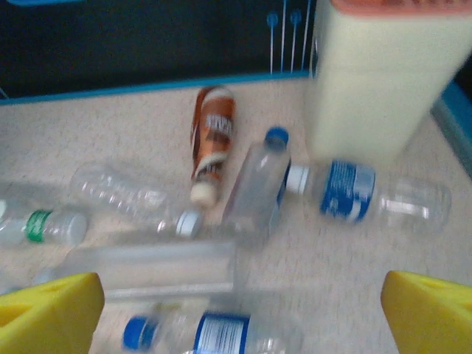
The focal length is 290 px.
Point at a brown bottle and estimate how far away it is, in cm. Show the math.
Location: (212, 141)
Opposite edges: (191, 145), (231, 149)
Size in pixels = √((231 − 191)² + (149 − 145)²) = 40 px
Real size ≈ 5.1 cm
Distance from the camera = focal length × real size / size in pixels = 290 × 5.1 / 40 = 37.0 cm
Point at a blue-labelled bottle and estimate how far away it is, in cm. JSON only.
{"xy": [361, 195], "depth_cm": 28.6}
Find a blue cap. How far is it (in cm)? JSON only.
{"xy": [277, 136], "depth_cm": 36.6}
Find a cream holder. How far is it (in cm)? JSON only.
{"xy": [376, 82], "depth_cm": 26.3}
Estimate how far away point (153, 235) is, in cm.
34.2
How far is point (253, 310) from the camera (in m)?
0.29
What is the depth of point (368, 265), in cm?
30.5
